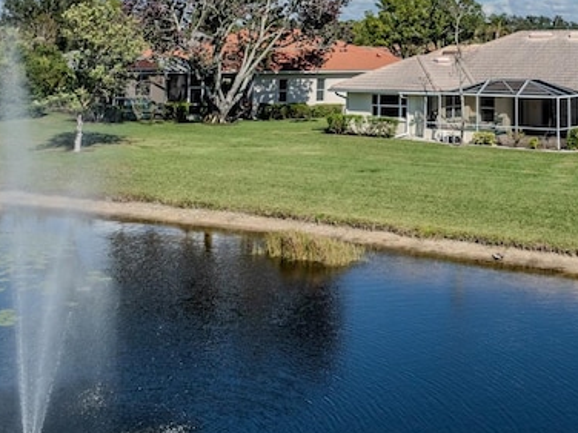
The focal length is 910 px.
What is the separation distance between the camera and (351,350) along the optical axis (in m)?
16.6

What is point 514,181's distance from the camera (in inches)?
1227

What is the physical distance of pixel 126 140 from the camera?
44706 millimetres

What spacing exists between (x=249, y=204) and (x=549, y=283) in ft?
35.6

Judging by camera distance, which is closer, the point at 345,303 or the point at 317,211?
the point at 345,303

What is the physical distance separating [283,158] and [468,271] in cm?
1695

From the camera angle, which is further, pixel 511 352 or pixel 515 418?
pixel 511 352

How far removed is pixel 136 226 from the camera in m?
27.5

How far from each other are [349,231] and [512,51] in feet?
86.2

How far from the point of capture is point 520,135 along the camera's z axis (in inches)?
1632

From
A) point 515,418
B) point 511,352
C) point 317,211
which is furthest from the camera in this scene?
point 317,211

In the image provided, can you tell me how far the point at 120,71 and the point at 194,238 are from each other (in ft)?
49.5

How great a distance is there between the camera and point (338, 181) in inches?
1258

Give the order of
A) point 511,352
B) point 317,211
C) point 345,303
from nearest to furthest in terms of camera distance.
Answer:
point 511,352 → point 345,303 → point 317,211

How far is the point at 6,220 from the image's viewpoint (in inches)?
1120

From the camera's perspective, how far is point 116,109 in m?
55.9

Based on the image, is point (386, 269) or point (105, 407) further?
point (386, 269)

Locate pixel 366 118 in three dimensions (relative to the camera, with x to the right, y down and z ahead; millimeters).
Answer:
(4090, -5140, 47604)

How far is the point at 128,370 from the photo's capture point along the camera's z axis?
617 inches

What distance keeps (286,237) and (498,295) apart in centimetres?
652

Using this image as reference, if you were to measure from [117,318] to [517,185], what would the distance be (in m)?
16.6

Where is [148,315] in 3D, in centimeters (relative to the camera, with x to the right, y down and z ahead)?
(-287, 203, 1880)

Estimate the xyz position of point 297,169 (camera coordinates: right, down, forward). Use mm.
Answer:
(330, -1800, 34828)
